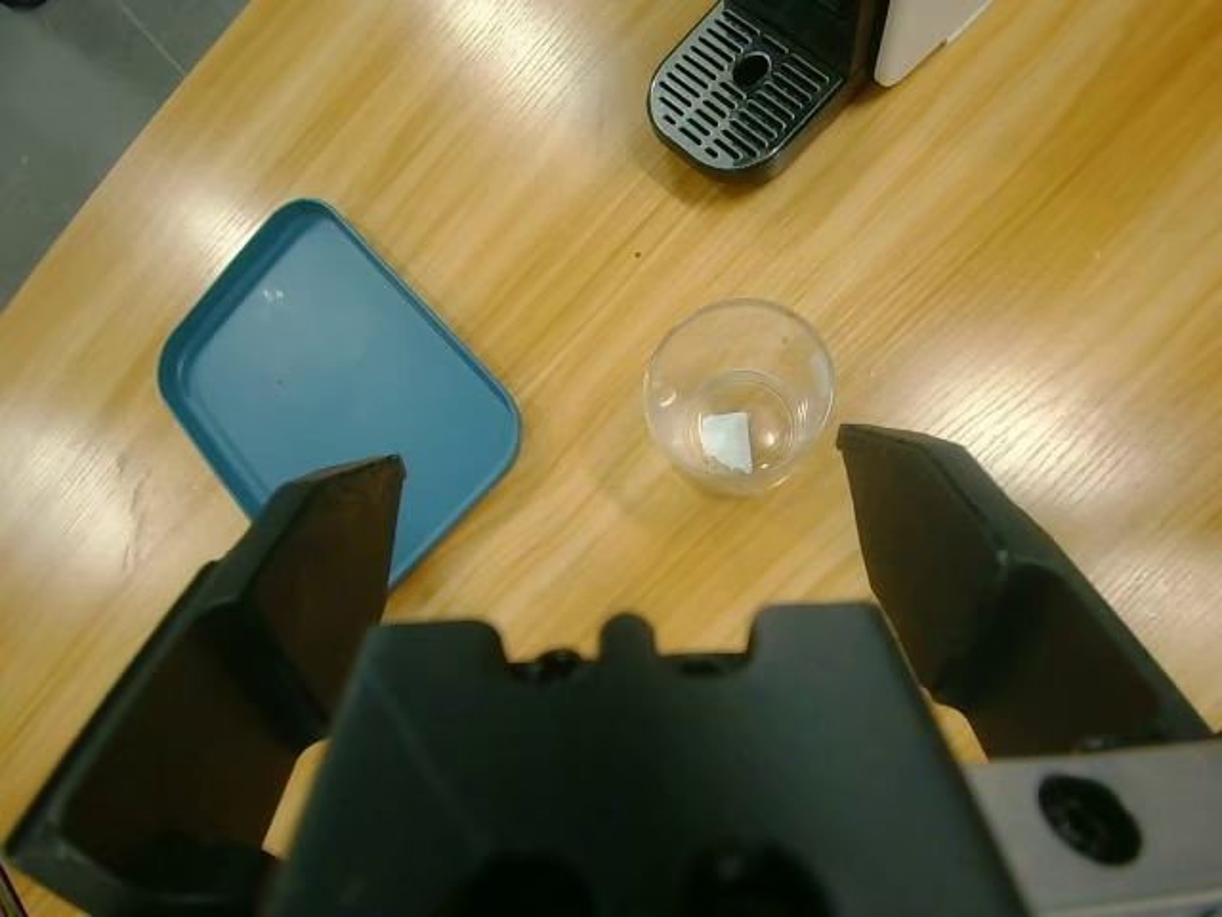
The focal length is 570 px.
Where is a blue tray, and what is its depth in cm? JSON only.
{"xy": [308, 363], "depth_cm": 36.3}
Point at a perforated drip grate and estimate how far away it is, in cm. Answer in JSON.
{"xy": [736, 94], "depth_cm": 28.9}
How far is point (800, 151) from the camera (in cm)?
29.5
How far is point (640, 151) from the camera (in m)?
0.324
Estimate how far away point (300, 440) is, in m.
0.359
